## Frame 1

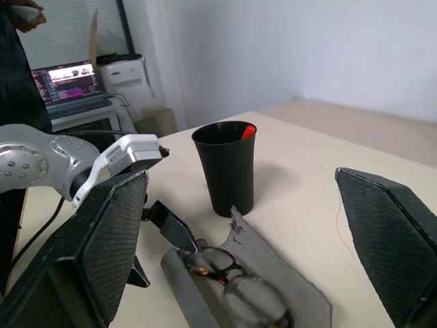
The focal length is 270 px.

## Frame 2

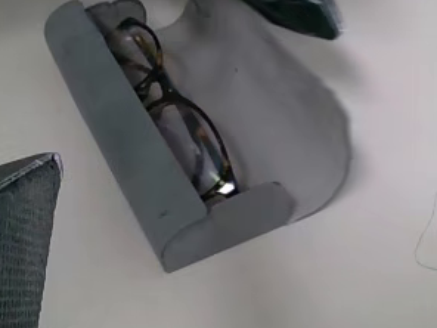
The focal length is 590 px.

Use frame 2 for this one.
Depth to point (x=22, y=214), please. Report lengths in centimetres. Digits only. 8.3
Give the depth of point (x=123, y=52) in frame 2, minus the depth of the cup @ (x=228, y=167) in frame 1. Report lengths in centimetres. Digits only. -4.9
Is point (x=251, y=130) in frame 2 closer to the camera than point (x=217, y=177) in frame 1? yep
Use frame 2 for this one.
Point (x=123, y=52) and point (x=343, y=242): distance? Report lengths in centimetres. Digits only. 13.3
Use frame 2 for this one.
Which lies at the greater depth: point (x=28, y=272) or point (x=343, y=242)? point (x=343, y=242)
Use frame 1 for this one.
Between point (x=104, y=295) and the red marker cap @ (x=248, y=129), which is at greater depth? red marker cap @ (x=248, y=129)
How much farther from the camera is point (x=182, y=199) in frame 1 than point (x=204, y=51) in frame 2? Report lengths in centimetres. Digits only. 10.6
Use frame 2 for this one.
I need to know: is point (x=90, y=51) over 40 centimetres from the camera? nope
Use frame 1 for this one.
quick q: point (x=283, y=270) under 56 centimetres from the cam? yep
